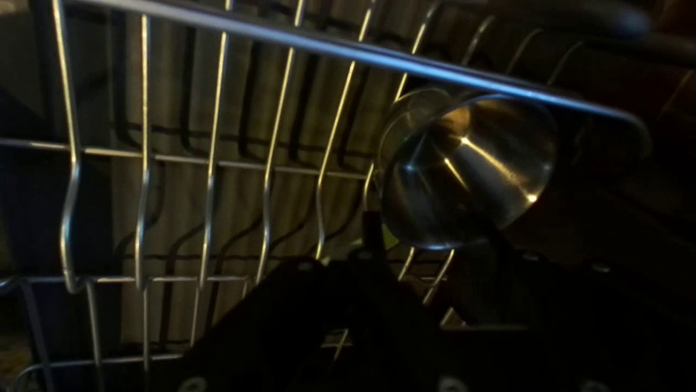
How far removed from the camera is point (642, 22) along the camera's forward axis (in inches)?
5.11

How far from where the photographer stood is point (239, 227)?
0.851 ft

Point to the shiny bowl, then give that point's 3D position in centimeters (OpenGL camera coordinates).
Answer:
[467,169], at (6.5, 1.6, -22.1)

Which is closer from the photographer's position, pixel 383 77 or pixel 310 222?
pixel 383 77

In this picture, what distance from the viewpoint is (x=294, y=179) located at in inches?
9.79

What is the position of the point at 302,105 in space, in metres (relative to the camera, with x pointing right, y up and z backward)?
(-0.027, 0.052, -0.225)

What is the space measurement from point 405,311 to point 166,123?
0.174m

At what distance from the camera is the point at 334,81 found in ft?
0.727

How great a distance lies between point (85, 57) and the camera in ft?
0.602

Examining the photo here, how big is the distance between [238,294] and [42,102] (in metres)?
0.166

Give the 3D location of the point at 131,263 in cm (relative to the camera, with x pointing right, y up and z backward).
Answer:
(-13.8, -4.1, -25.1)

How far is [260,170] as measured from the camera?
0.787 ft

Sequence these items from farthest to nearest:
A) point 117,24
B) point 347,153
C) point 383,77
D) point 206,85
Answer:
point 347,153 > point 383,77 > point 206,85 > point 117,24

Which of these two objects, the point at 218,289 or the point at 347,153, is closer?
the point at 347,153

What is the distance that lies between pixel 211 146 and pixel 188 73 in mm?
40

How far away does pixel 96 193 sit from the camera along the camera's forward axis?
22.0 centimetres

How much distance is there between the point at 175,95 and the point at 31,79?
0.197ft

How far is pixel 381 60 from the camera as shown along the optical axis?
0.124 meters
